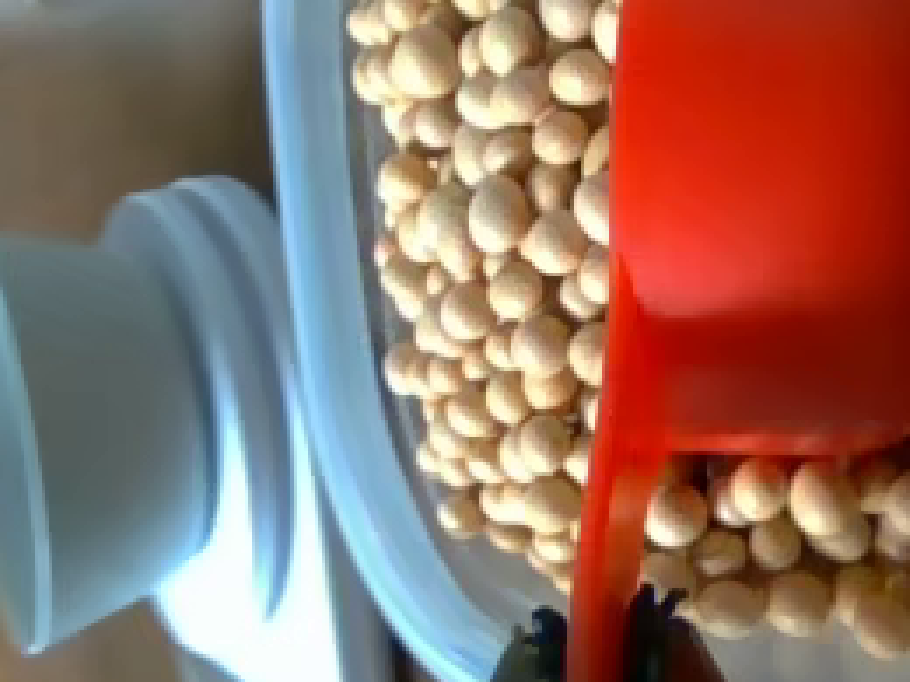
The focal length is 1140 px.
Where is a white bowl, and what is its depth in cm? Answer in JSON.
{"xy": [71, 358], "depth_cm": 27.9}
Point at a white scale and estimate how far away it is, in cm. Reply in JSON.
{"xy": [267, 606], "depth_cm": 31.4}
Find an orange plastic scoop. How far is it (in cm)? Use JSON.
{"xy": [810, 8], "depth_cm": 9.1}
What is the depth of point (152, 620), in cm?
53.9
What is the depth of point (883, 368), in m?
0.095
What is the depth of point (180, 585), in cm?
33.5
